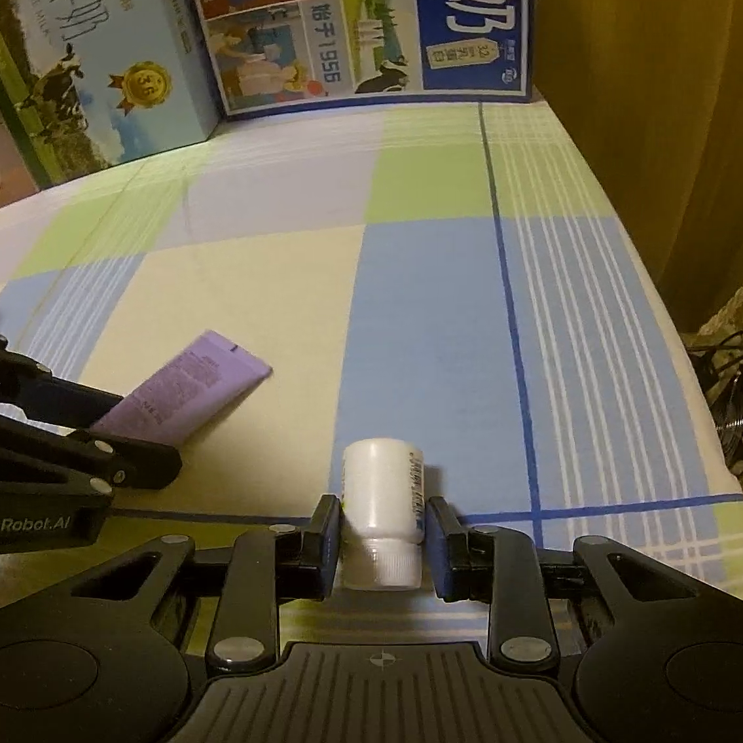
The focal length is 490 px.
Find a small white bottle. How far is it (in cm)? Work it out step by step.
Position in the image: (383, 495)
Edges: (382, 438), (382, 590)
Size in pixels = 590 - 438 = 152 px
Physical size ≈ 4.3 cm
Depth = focal length · physical size / size in pixels = 490 · 4.3 / 152 = 13.9 cm
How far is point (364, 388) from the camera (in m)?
0.204
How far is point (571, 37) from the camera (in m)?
0.380
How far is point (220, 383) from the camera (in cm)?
20.5
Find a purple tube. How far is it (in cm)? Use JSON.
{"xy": [194, 390], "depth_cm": 20.1}
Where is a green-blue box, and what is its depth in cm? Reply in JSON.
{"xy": [82, 69], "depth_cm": 29.1}
